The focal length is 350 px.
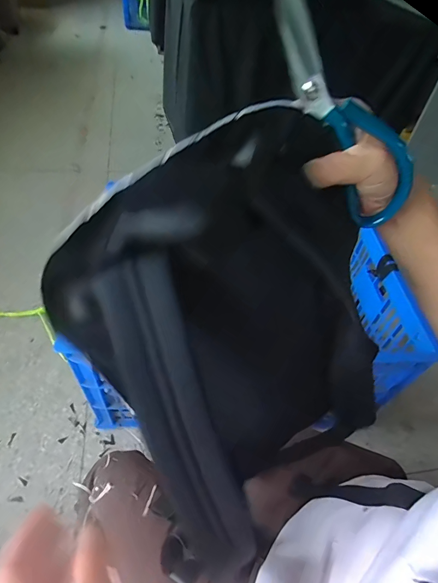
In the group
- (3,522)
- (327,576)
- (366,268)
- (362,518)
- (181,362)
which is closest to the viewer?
(181,362)

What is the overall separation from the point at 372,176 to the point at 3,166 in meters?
2.152

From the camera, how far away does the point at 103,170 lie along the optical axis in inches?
78.61

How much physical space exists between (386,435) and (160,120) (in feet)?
7.380

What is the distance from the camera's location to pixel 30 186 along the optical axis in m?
1.946

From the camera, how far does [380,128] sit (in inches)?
9.52

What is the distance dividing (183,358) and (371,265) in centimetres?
92.8

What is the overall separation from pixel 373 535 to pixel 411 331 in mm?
644

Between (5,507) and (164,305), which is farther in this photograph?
(5,507)

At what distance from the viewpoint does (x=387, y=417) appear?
109.4cm

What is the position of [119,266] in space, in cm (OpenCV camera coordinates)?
(-6.2, -1.6, 21.9)

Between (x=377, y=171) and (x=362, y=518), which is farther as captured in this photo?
(x=362, y=518)

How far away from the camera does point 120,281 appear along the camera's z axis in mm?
220

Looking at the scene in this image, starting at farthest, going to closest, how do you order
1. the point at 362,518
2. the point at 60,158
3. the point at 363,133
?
1. the point at 60,158
2. the point at 362,518
3. the point at 363,133

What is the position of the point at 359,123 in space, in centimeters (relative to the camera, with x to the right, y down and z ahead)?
(9.9, -11.8, 24.7)

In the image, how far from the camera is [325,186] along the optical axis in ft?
0.851

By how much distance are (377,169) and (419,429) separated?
3.571ft

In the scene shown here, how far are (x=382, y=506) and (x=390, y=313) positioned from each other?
69.8 cm

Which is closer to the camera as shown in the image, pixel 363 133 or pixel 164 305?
pixel 164 305

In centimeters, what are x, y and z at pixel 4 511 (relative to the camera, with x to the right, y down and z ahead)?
(-53.4, 55.0, 85.7)

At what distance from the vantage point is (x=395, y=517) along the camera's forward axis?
0.314 meters

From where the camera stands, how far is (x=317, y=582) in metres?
0.309

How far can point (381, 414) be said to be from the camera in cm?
110.3
